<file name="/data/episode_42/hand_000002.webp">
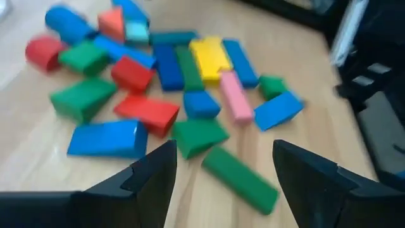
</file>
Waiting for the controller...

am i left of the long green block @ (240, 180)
Yes
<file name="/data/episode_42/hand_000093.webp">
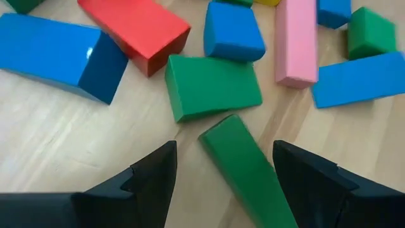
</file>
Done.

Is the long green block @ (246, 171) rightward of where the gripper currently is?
Yes
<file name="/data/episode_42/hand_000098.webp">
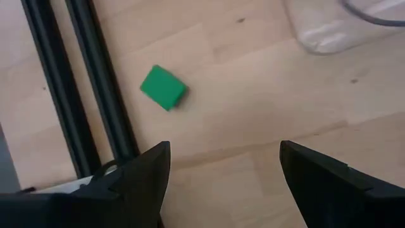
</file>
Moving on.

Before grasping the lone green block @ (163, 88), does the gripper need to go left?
Yes
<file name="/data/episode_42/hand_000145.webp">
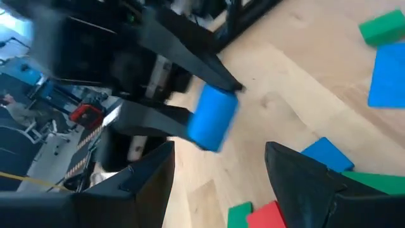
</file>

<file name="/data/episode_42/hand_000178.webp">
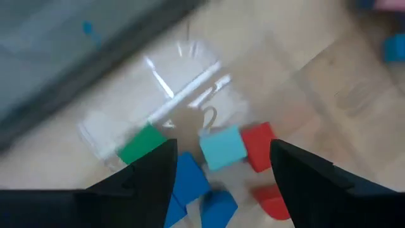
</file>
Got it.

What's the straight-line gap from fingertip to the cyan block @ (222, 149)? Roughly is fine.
8 centimeters
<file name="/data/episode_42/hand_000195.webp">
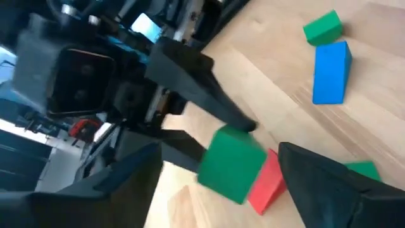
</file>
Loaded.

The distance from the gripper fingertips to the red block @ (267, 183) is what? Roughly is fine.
12 centimeters
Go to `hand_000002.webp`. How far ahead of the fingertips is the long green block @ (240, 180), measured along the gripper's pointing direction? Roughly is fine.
6 centimeters
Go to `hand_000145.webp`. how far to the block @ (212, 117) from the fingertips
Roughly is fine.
2 centimeters
